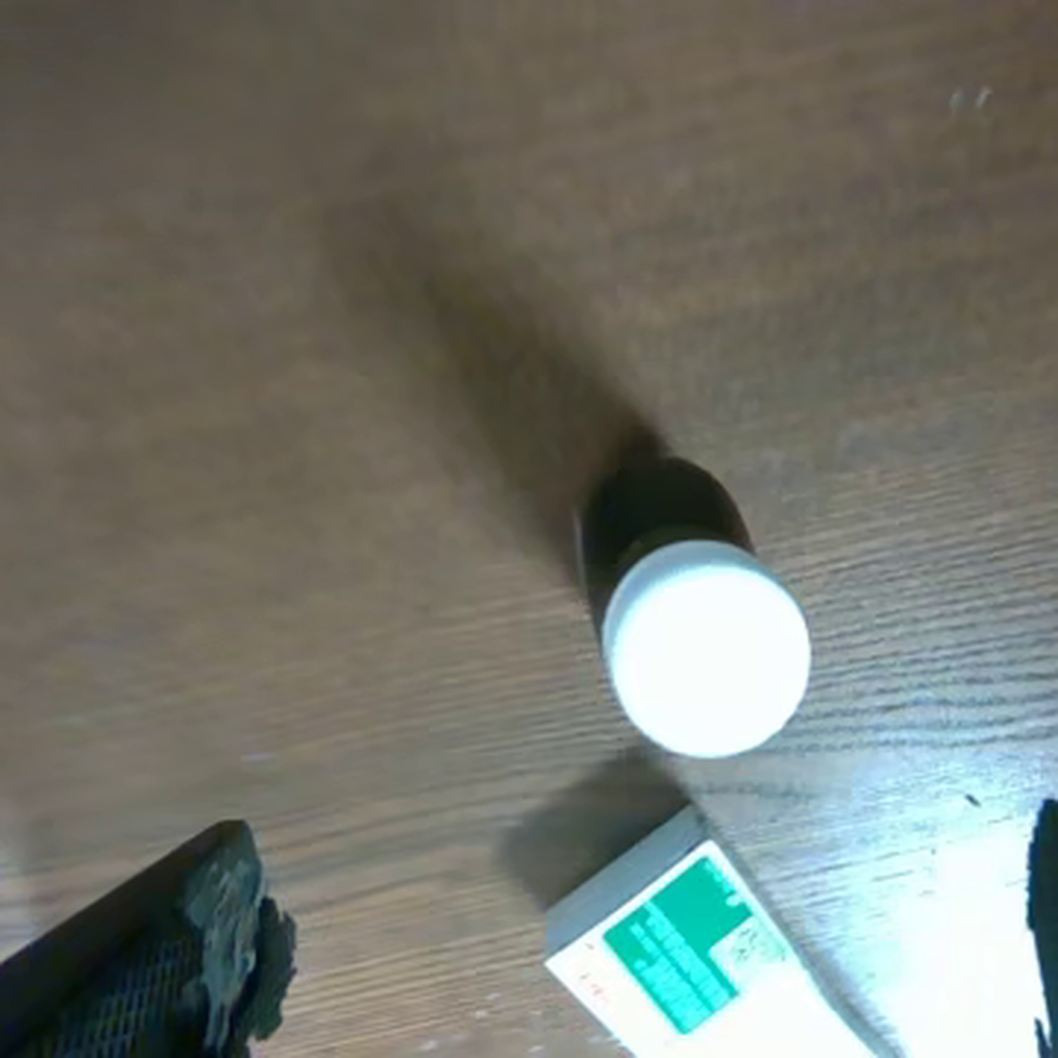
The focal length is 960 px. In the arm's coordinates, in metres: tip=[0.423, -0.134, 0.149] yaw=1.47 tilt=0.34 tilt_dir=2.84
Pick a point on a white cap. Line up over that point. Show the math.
White cap: at (706, 627)
Going straight down, the gripper lands at: (569, 599)
Offset right in the image: about 0.017 m
Offset up in the image: about 0.016 m (measured in the arm's xy plane; from this camera angle, the point appears below the landing spot)
Image right, in the arm's axes = (cos(yaw), sin(yaw)) = (cos(1.47), sin(1.47)) = (0.101, 0.995)
Image up, in the arm's axes = (-sin(yaw), cos(yaw)) = (-0.995, 0.101)
Move = offset right * image right + offset up * image up = 0.017 * (0.101, 0.995) + 0.016 * (-0.995, 0.101) = (-0.014, 0.019) m
New position = tip + move = (0.423, -0.134) + (-0.014, 0.019) = (0.409, -0.115) m
Length of the move = sqrt((-0.014)^2 + 0.019^2) = 0.024 m
Already lined up (within 0.02 m)? 0.024 >= 0.02, so no
